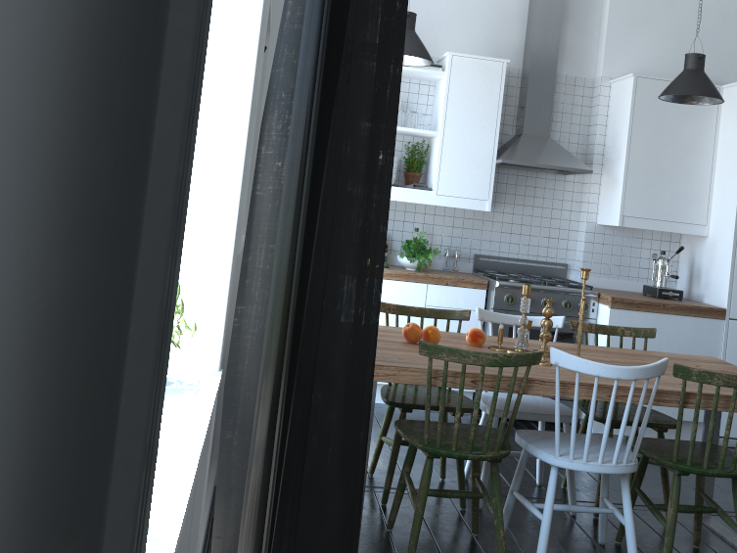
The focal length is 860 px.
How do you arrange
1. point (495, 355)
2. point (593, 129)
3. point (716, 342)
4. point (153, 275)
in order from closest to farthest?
point (153, 275) < point (495, 355) < point (716, 342) < point (593, 129)

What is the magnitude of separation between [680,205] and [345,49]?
5832mm

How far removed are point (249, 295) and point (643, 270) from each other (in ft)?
18.1

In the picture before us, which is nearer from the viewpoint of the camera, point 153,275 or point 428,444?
point 153,275

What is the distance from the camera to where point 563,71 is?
242 inches

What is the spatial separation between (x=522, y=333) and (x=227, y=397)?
2.72m

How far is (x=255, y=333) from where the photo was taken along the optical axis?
113cm

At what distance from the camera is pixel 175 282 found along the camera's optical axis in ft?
2.82

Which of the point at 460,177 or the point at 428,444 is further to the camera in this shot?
the point at 460,177

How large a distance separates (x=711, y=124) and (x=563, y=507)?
11.2 feet

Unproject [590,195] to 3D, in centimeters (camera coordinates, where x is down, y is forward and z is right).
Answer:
(-58, 612, 159)

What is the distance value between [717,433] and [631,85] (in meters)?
2.57

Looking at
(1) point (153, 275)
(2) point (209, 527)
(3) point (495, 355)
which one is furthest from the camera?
(2) point (209, 527)

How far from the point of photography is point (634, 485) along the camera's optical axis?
12.0ft

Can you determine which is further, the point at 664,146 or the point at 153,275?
the point at 664,146

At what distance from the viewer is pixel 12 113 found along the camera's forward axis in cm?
35

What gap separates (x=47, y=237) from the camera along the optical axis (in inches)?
17.3

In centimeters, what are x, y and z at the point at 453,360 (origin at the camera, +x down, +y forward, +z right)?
(29, 309, 30)

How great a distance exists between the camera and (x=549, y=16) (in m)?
5.91

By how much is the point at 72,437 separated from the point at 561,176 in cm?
592

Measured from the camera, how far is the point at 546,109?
5.97m

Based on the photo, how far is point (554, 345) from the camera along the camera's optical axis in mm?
4152

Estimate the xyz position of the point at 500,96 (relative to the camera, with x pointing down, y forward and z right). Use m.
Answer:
(-1.22, 5.74, 0.90)
